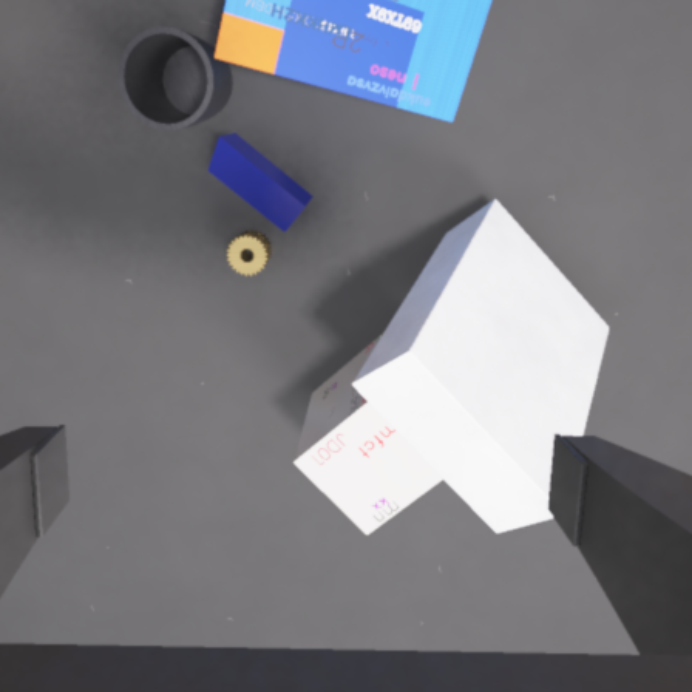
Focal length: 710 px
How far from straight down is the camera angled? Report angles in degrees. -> 20
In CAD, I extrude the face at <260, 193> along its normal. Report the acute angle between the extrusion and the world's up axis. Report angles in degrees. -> 55
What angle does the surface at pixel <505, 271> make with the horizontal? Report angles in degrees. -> 62
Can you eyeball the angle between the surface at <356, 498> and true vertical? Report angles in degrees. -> 90
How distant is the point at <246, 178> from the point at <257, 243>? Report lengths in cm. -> 4.2
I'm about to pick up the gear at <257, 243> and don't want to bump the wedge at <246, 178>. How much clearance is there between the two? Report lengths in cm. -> 0.9
